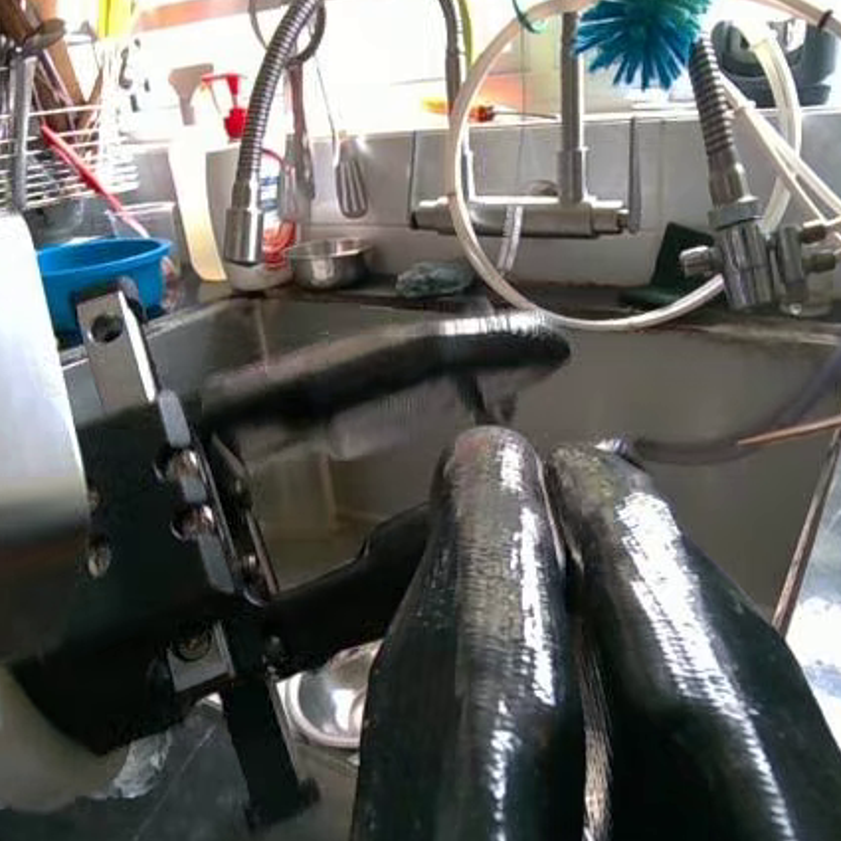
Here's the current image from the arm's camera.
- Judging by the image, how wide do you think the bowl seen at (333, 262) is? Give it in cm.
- 7.4 cm
